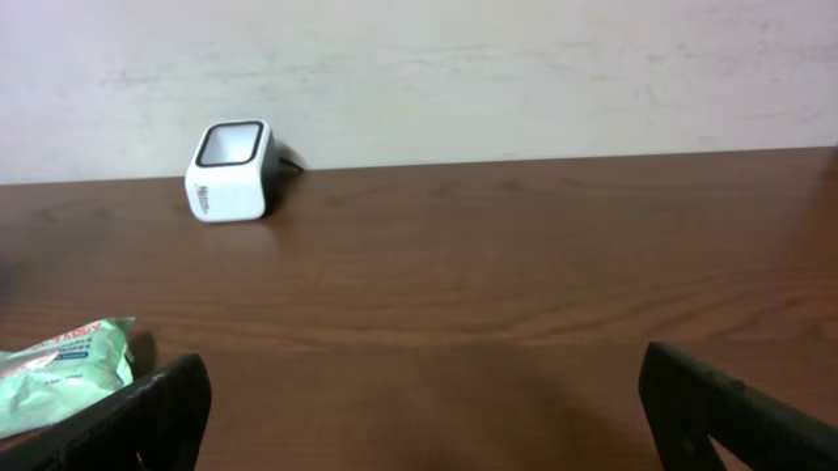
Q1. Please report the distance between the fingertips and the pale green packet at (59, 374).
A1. 29.7 centimetres

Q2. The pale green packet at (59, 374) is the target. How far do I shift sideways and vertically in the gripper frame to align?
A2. left 23.2 centimetres, then down 12.6 centimetres

